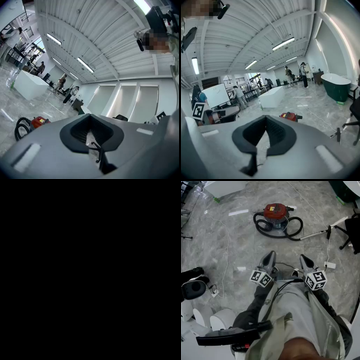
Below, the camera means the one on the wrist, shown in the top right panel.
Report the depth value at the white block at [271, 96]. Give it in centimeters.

That's 196.7 cm.

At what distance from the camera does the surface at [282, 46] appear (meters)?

Estimated at 2.777 m.

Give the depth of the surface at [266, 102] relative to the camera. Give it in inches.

85.4 in or so.

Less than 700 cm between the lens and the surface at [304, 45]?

Yes

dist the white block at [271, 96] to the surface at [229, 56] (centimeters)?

That's roughly 281.4 cm.

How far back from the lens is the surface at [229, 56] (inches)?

About 74.6 in from the camera.

